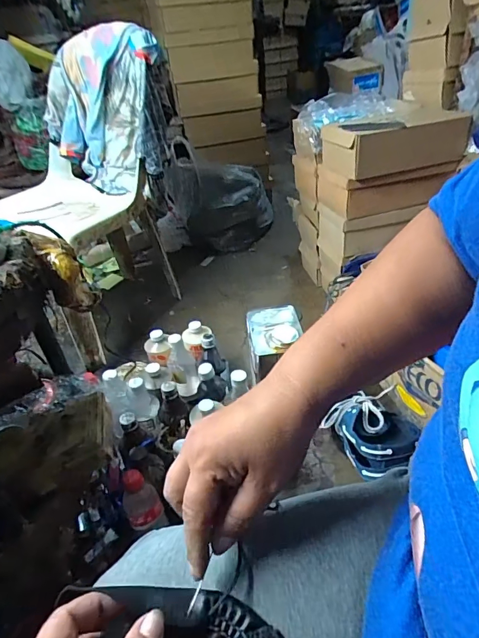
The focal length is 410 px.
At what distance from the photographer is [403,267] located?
1.021 feet

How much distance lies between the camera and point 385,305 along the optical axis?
0.981ft

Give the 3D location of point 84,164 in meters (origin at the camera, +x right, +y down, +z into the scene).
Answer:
(-0.463, -0.463, 1.230)

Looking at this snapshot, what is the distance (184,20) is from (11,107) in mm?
696

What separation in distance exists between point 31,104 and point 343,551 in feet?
5.768

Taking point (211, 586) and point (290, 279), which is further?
point (290, 279)

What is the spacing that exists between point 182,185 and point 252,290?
54.1cm

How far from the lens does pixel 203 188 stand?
161.0 cm

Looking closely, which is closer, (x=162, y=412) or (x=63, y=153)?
(x=162, y=412)

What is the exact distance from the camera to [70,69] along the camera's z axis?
3.708 ft

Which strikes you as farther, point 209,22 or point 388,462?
point 209,22

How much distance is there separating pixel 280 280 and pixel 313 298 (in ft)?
0.604

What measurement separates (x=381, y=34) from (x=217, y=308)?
67.60 inches

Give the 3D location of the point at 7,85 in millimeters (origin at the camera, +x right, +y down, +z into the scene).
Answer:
(-828, -832, 1466)

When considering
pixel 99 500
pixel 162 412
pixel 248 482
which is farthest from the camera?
pixel 162 412

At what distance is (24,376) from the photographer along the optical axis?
0.648m

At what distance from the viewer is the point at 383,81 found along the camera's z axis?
6.342 feet

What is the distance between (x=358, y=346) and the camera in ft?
0.955

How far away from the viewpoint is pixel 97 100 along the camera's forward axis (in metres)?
1.109

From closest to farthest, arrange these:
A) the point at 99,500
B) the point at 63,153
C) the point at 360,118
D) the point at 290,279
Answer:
the point at 99,500, the point at 360,118, the point at 63,153, the point at 290,279

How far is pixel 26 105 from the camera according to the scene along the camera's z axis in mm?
1502

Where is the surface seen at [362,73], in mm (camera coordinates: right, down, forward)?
(578, -1161, 1939)

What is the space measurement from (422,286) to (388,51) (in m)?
2.038
